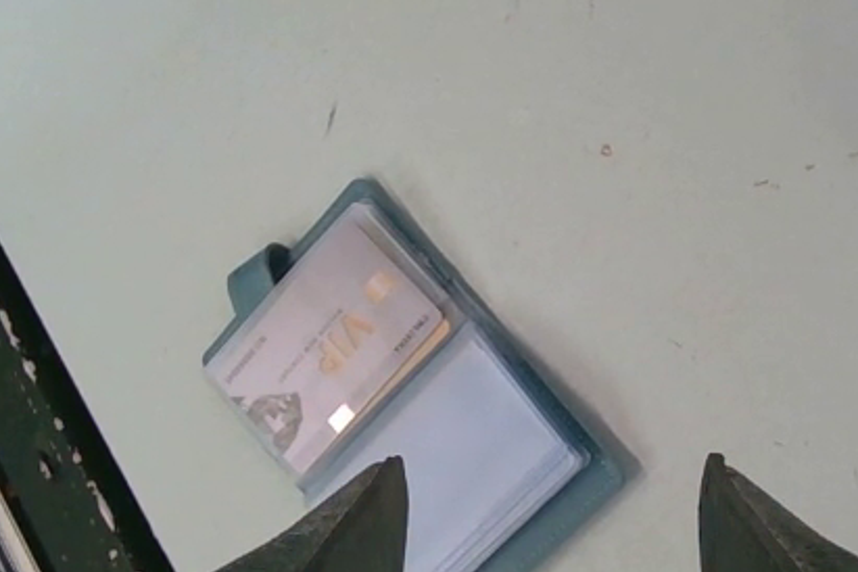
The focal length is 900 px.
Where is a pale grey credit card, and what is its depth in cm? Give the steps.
Pixel: (345, 328)
Opposite edges: (275, 290), (379, 399)
Apparent size = √((379 - 275)² + (399 - 290)²) = 151 px
Physical size ≈ 5.9 cm
Distance = focal length × physical size / apparent size = 900 × 5.9 / 151 = 35.2 cm
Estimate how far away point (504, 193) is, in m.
0.335
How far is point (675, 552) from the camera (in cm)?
31.2
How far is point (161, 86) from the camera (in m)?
0.387
